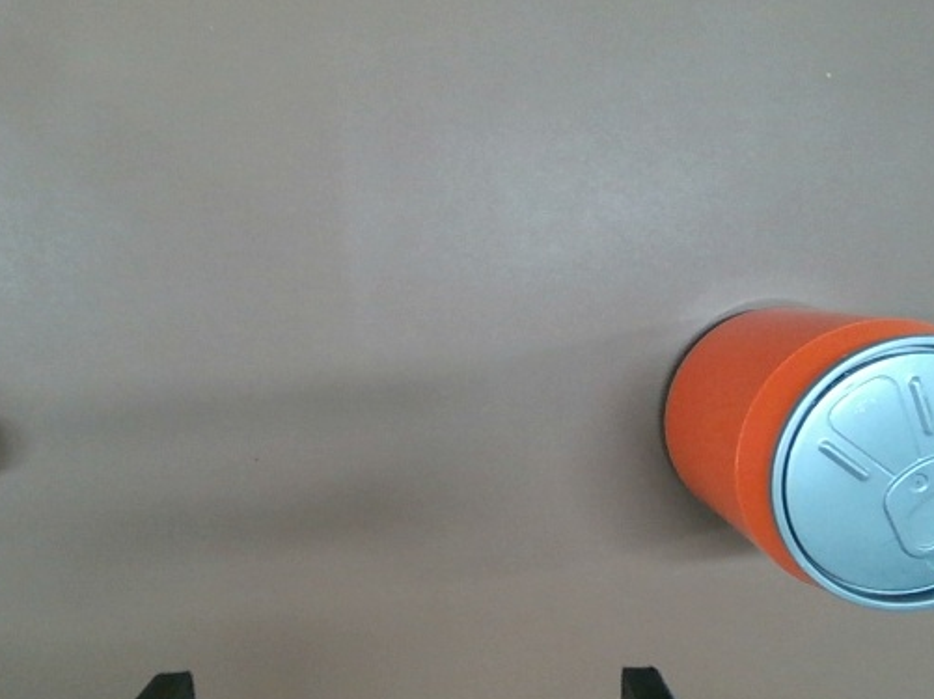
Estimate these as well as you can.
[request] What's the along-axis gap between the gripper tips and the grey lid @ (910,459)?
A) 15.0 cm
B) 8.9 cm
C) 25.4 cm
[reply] C
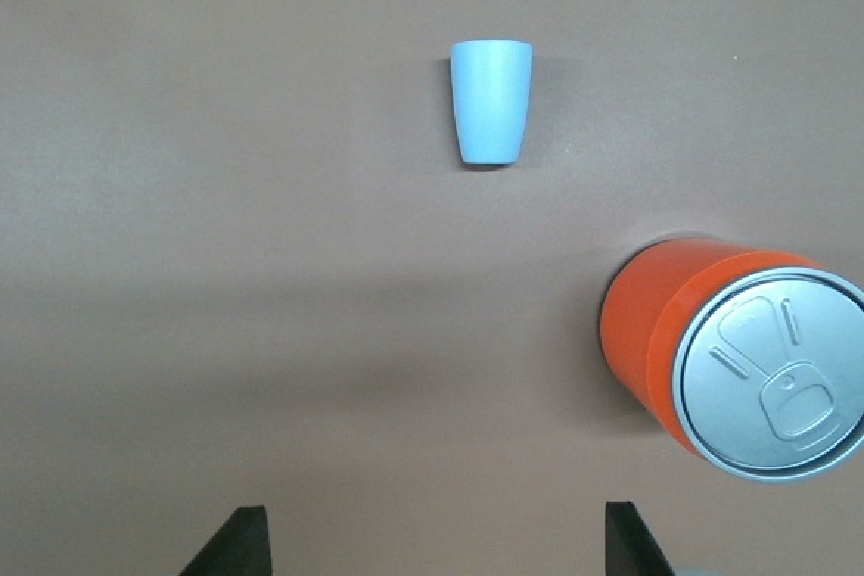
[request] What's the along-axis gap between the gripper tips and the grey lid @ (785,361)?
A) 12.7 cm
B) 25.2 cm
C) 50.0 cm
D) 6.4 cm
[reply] B
